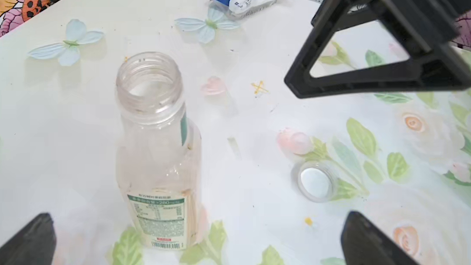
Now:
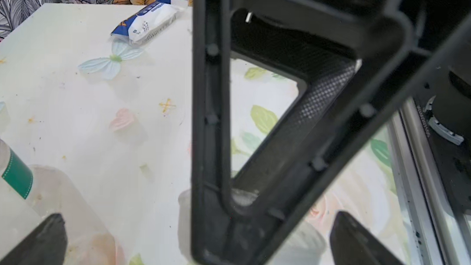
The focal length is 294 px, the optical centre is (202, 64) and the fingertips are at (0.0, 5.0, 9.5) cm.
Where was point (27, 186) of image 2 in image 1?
[186, 135]
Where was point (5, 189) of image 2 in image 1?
[176, 133]
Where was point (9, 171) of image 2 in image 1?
[182, 118]
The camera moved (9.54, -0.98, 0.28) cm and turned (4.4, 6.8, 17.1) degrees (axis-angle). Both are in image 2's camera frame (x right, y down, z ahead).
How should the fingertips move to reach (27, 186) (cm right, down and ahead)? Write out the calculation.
In image 1: (186, 135)
Lens distortion: small
Corrected for the turn = (186, 135) rotated by (-4.4, -6.8, -17.1) degrees = (176, 167)
Shift in x = 176 − 27 = 149 px
Pixels from centre = 176 − 202 = -26 px
Depth = (focal length × move right − pixels from centre × move ahead) ÷ shift = (294 × 9.54 − (-26) × 0.28) ÷ 149 = (2804.76 − (-7.28)) ÷ 149 = 2812.04 ÷ 149 = 18.9 cm
Right of the camera ≈ -11.3 cm
Down from the camera ≈ 7.4 cm
From the fingertips = (right, down, depth) − fingertips = (-11.3, 7.4, 18.9) − (0.0, 5.0, 9.5) = (-11.3, 2.4, 9.4) cm
Is that point where the fingertips would close? no
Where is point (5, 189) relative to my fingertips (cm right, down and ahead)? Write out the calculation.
In image 1: (176, 133)
Lens distortion: small
Corrected for the turn = (176, 133) rotated by (-4.4, -6.8, -17.1) degrees = (166, 168)
Shift in x = 166 − 5 = 161 px
Pixels from centre = 166 − 202 = -36 px
Depth = (focal length × move right − pixels from centre × move ahead) ÷ shift = (294 × 9.54 − (-36) × 0.28) ÷ 161 = (2804.76 − (-10.08)) ÷ 161 = 2814.84 ÷ 161 = 17.5 cm
Right of the camera ≈ -11.7 cm
Down from the camera ≈ 7.0 cm
From the fingertips = (right, down, depth) − fingertips = (-11.7, 7.0, 17.5) − (0.0, 5.0, 9.5) = (-11.7, 2.0, 8.0) cm
Is that point where the fingertips would close? no
